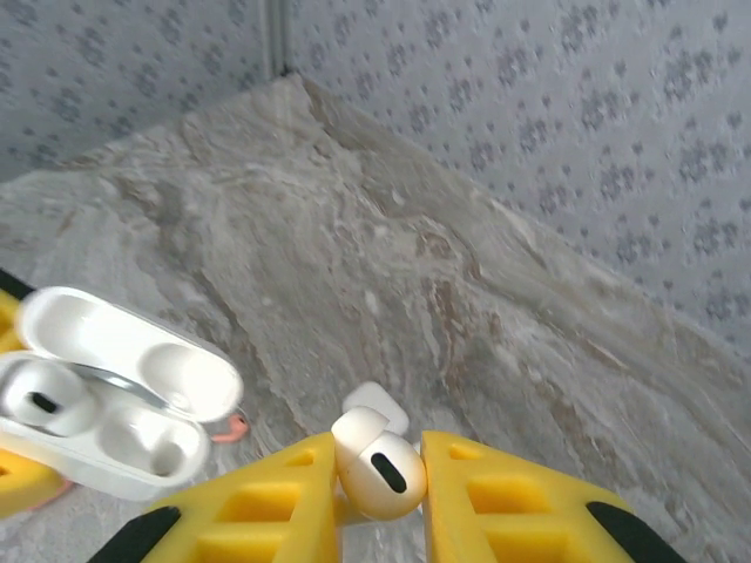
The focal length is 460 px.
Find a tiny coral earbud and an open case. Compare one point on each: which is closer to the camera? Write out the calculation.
Tiny coral earbud: at (236, 428), depth ≈ 39.6 cm
Open case: at (105, 394), depth ≈ 12.4 cm
Compare the depths: 12.4 < 39.6
Closer to the camera: open case
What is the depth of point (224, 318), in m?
0.477
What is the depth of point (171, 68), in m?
0.706
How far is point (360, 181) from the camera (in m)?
0.637
